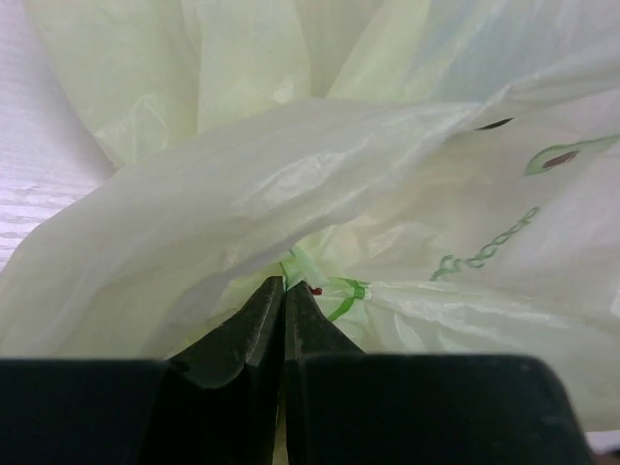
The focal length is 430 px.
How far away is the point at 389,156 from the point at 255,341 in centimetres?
10.2

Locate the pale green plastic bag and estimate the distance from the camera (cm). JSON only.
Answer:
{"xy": [340, 166], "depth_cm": 15.6}

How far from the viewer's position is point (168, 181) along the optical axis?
5.83 inches

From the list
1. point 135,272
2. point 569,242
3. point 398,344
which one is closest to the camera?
point 135,272

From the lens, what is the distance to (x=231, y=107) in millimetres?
170

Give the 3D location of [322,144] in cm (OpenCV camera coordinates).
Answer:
(0.5, -3.2, 15.6)

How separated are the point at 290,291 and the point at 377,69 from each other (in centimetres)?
10.7

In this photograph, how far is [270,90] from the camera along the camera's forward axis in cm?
17.5

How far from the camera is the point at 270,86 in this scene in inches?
6.90

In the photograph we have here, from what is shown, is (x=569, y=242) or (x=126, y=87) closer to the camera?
(x=126, y=87)

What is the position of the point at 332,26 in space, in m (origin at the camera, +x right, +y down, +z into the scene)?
(0.010, -0.091, 0.191)

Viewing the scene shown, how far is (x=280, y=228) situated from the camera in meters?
0.153

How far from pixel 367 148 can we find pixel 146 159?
0.081 meters

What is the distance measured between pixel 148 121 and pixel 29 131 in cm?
4.4

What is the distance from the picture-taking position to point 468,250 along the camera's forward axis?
0.219m

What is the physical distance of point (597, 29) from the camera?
0.235 metres

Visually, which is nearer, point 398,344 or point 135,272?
point 135,272

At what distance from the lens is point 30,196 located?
0.157 meters
